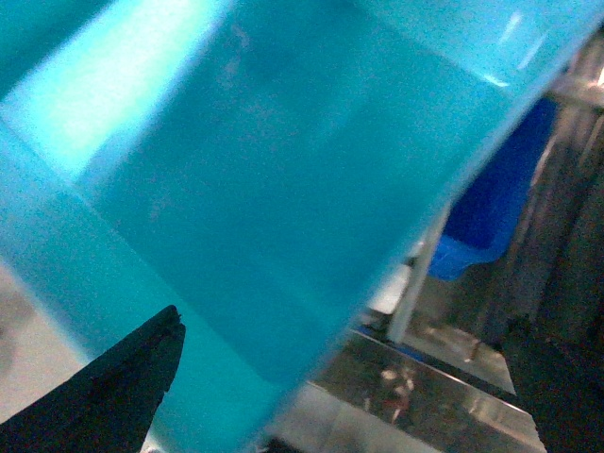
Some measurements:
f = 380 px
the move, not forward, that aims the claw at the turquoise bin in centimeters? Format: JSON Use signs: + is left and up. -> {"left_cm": 12.3, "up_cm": 1.9}
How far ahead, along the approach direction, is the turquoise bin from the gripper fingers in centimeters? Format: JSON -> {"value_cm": 17.3}
